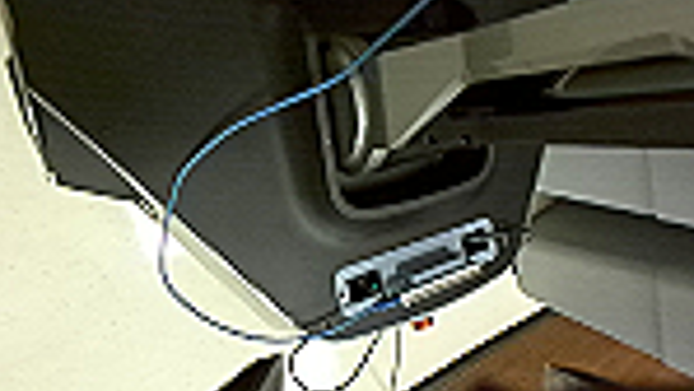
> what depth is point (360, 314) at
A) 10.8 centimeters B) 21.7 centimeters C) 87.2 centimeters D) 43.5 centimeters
D)
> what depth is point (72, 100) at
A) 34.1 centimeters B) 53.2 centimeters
A)
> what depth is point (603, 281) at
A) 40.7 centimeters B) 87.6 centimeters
B)
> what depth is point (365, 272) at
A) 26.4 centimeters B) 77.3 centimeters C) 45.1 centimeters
C)
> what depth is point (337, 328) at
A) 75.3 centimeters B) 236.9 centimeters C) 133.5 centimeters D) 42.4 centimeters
D)
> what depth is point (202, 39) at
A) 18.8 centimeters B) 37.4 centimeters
B)
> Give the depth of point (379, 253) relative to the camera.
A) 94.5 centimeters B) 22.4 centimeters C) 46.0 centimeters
C)
